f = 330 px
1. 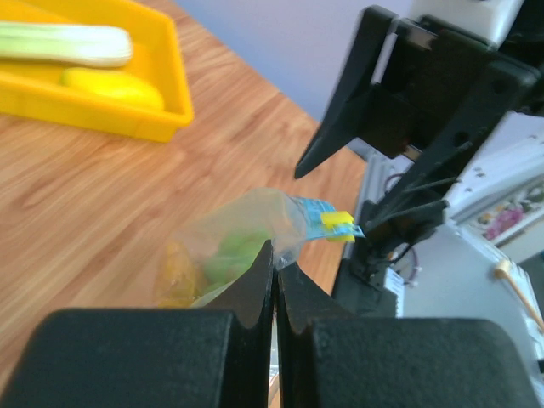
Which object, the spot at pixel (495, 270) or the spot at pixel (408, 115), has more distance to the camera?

The spot at pixel (495, 270)

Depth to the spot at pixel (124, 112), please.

About 38.9 cm

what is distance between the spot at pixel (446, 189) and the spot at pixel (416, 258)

About 43.5 cm

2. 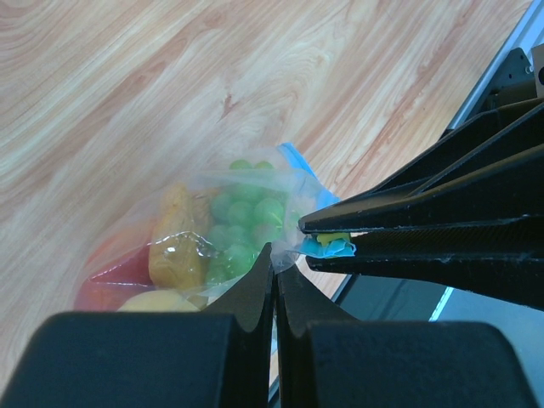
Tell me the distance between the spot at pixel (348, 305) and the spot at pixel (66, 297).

About 25.4 cm

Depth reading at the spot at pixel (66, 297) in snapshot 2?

About 24.2 cm

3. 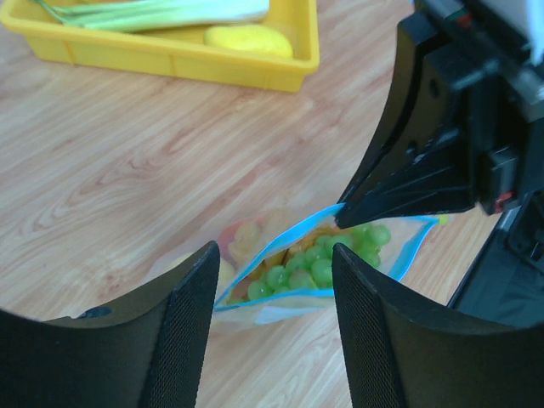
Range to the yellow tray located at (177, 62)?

About 41.3 cm

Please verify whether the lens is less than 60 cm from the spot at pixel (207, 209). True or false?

True

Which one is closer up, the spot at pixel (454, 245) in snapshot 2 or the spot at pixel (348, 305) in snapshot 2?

The spot at pixel (454, 245) in snapshot 2

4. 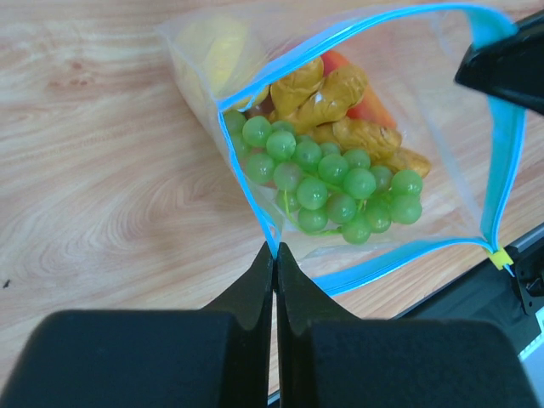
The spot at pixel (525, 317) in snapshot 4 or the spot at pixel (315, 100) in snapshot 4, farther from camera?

The spot at pixel (525, 317) in snapshot 4

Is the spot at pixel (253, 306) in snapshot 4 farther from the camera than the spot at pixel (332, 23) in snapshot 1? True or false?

False

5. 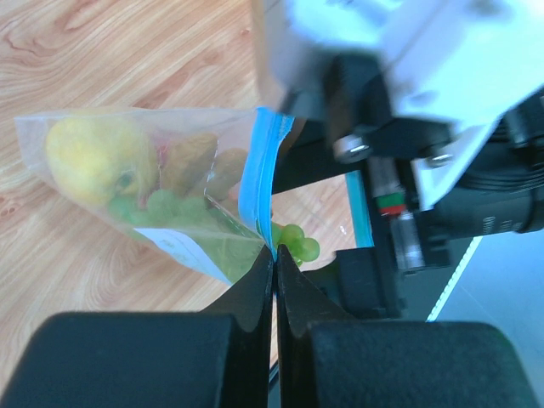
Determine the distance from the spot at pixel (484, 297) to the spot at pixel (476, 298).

About 1.5 cm

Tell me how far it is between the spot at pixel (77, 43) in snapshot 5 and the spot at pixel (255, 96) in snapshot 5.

About 16.7 cm

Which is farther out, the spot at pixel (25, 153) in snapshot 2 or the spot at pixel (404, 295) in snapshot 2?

The spot at pixel (404, 295) in snapshot 2

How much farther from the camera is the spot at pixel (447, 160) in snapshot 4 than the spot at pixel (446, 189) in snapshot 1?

11.6 cm

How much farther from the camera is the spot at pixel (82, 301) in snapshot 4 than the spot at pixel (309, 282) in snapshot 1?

11.8 cm

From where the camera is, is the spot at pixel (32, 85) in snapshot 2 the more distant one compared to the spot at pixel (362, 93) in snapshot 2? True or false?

False

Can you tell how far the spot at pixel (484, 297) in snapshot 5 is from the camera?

About 44.3 cm

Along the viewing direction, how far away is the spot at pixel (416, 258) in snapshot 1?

About 62.6 cm

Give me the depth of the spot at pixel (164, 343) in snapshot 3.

About 7.8 cm

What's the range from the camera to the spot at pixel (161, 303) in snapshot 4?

About 23.6 cm

